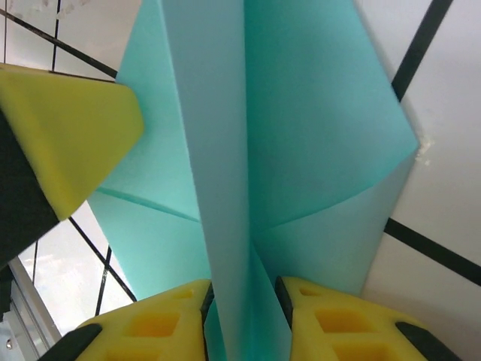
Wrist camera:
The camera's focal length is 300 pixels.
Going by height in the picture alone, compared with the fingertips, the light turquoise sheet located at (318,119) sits higher.
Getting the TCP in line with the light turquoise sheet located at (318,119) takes 1.9 centimetres right and 5.2 centimetres up.
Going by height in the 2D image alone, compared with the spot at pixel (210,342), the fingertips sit higher.
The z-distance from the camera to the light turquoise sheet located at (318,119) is 8.0 centimetres.
